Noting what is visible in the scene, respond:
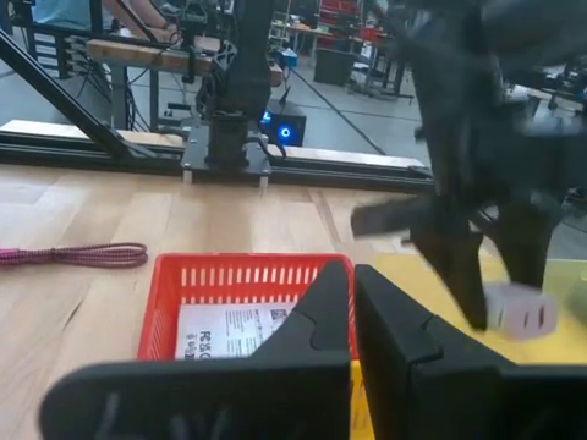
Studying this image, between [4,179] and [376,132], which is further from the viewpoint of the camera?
[376,132]

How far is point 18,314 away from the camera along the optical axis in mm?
316

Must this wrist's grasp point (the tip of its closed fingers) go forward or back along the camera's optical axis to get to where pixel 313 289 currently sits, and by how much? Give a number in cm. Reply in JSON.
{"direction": "back", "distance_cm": 2.2}

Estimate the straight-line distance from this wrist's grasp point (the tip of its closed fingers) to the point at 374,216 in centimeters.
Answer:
14.2

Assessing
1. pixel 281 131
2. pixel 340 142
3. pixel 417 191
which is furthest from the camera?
pixel 340 142

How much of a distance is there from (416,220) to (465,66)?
10.7 cm

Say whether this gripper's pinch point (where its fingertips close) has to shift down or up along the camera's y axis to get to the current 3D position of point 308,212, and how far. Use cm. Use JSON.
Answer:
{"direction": "up", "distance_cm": 2.9}

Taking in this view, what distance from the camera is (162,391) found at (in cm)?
3.6

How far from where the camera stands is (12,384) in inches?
10.36

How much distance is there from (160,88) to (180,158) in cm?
279.8

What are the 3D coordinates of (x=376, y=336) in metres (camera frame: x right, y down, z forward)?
(0.017, 0.024, 0.081)

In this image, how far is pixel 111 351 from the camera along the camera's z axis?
295mm

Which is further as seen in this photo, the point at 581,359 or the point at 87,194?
the point at 87,194

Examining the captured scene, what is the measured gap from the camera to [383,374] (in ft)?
0.250

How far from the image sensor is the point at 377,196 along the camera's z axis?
631 mm

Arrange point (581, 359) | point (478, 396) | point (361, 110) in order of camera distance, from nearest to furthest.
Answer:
1. point (478, 396)
2. point (581, 359)
3. point (361, 110)

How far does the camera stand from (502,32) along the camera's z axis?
0.735 feet

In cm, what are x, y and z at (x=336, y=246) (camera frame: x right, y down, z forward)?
(5.3, 3.1, 47.4)

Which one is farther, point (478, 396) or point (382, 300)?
point (382, 300)

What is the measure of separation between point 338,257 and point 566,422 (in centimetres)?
30.9

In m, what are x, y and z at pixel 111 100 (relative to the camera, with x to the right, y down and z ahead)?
(-0.801, -0.530, 1.833)

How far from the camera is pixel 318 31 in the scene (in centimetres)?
450.2

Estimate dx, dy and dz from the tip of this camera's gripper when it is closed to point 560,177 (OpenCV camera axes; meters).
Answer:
(0.135, -0.043, 0.110)

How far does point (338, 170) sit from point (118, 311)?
16.99 inches

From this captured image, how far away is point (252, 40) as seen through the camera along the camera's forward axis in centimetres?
50.8

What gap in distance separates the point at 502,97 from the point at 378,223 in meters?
0.114

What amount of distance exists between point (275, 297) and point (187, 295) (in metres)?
0.071
